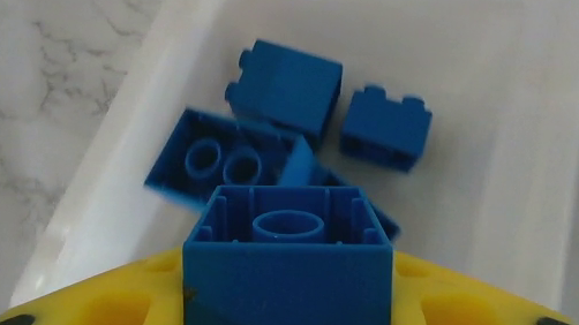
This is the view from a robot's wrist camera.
<question>Sorting items by how far they are from the camera, closest first, does the blue lego near column 288, row 265 come after the blue brick near column 383, row 130?</question>
<answer>no</answer>
<question>Tallying items from right to left across the image, does the blue lego near column 288, row 265 get tallied before the blue brick near column 383, row 130?</question>
<answer>no</answer>
<question>Suppose a robot must pull the blue brick near column 383, row 130, not push it, so it lines up with the image centre. Which side of the blue brick near column 383, row 130 should the gripper hold, right or left?</question>
<answer>left</answer>
